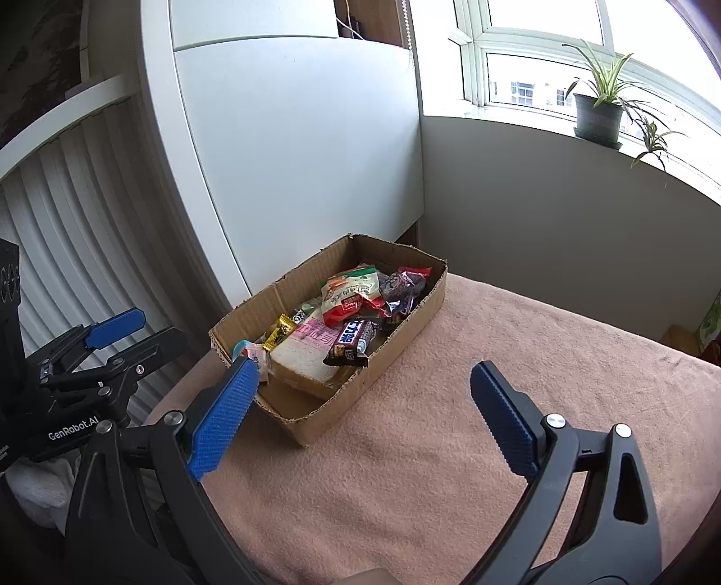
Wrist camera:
The range from the camera to the spot at pixel 359,419 is 0.247 metres.
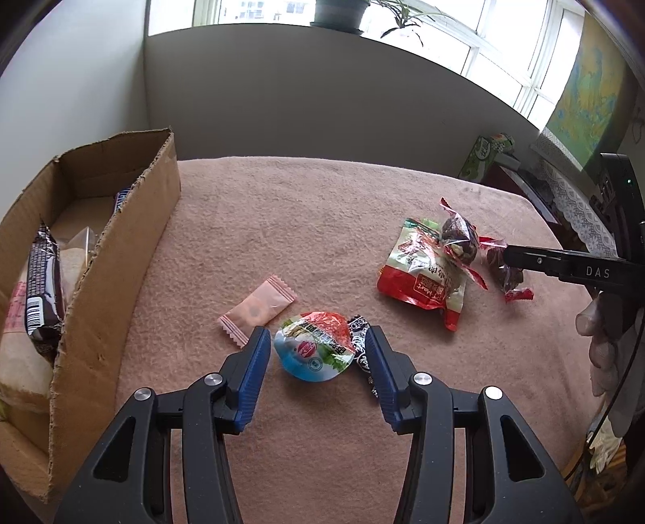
The range from the camera to the spot at pixel 333,404 is 0.119 metres.
